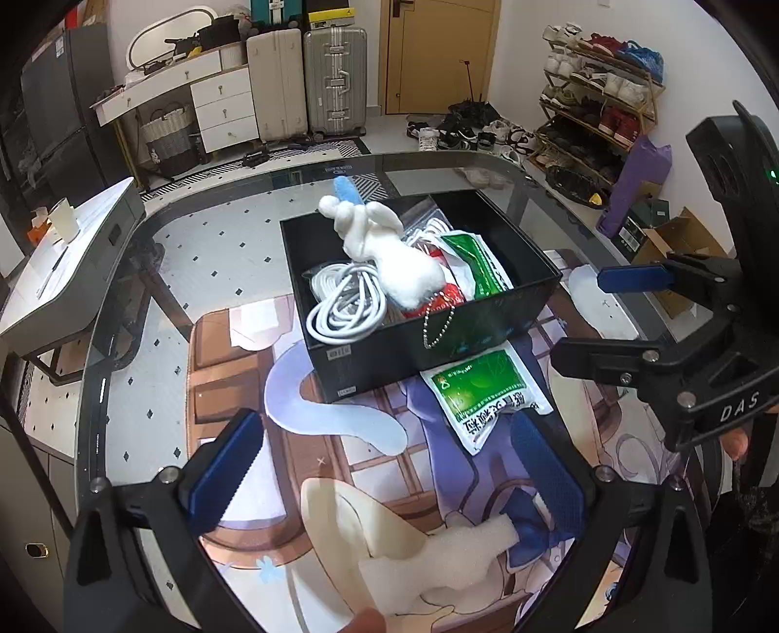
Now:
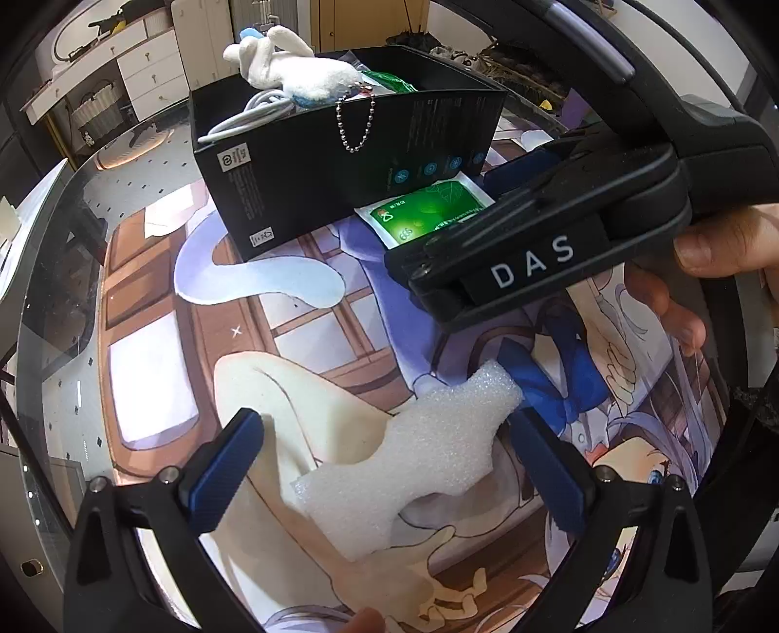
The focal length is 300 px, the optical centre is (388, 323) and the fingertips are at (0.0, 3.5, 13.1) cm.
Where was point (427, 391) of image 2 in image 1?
[454, 522]
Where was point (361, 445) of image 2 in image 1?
[404, 551]
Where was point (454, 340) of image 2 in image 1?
[480, 487]
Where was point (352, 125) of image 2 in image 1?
[433, 326]
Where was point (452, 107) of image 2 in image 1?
[514, 300]
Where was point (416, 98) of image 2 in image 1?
[486, 301]
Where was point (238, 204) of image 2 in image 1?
[334, 373]
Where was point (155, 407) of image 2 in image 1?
[246, 501]
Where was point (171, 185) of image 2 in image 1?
[253, 288]
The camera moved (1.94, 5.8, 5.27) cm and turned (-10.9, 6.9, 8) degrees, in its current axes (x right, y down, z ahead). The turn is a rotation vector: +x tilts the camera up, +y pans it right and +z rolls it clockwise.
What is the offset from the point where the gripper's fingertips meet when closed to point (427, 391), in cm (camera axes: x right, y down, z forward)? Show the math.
In image 1: (454, 522)
Lens distortion: too large to triangulate
Estimated depth ≈ 12.9 cm
Right of the camera = (x - centre x) · depth / focal length = (427 - 388) · 12.9 / 300 = 1.7 cm
Down from the camera = (y - centre y) · depth / focal length = (391 - 323) · 12.9 / 300 = 2.9 cm
Offset = (right, down, depth) - fingertips = (1.7, 2.9, 12.9) - (0.0, 3.5, 13.1) = (1.7, -0.6, -0.2) cm
Between the fingers? yes
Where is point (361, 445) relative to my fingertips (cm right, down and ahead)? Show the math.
In image 1: (404, 551)
Lens distortion: too large to triangulate
Estimated depth ≈ 11.7 cm
Right of the camera ≈ -1.1 cm
Down from the camera ≈ 5.1 cm
Offset = (right, down, depth) - fingertips = (-1.1, 5.1, 11.7) - (0.0, 3.5, 13.1) = (-1.1, 1.6, -1.4) cm
Between the fingers? maybe
